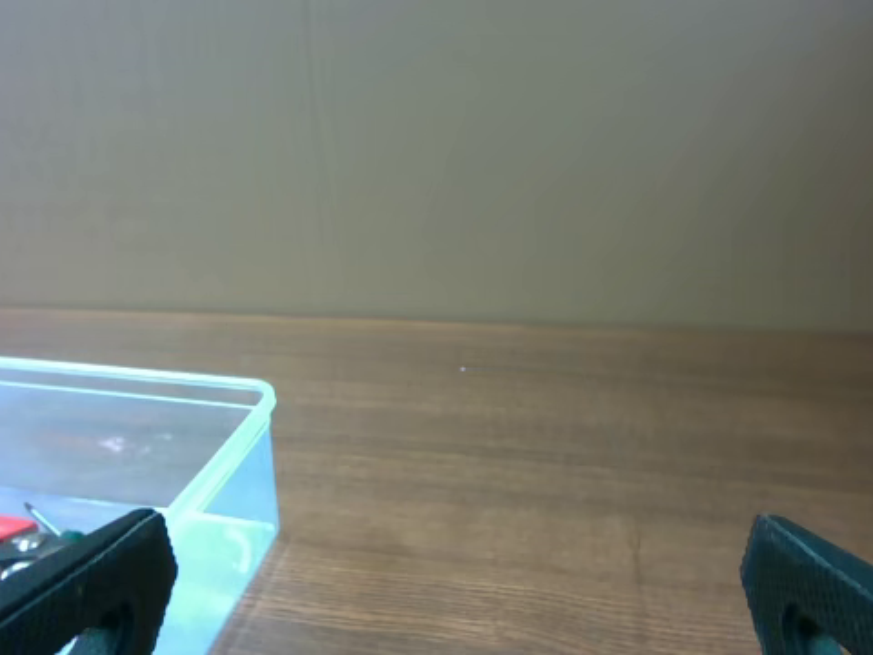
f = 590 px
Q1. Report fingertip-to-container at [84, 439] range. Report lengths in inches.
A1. Close to 14.3 in.

